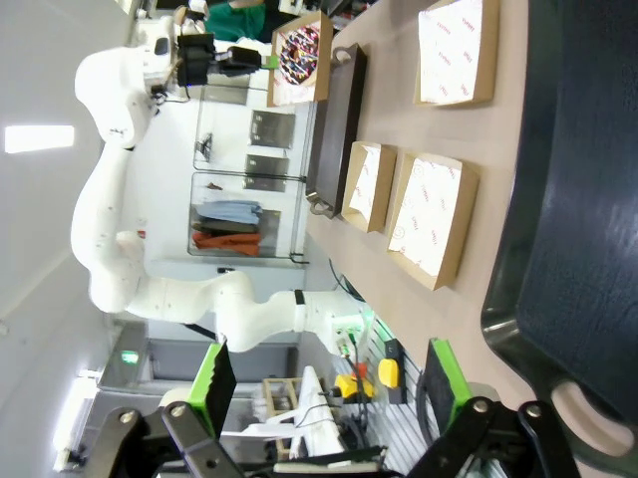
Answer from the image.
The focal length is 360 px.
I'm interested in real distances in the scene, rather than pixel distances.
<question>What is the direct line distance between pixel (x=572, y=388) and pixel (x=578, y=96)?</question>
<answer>232 mm</answer>
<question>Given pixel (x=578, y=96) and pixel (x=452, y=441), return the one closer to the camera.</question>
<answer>Pixel (x=452, y=441)</answer>
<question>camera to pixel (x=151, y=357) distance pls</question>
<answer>4226 mm</answer>
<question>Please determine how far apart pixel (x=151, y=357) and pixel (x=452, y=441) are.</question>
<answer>4918 mm</answer>
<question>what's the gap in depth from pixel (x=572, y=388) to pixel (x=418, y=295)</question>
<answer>254 mm</answer>
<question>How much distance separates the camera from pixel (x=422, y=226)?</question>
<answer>451 mm</answer>
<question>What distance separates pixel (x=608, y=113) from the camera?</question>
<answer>193 mm</answer>
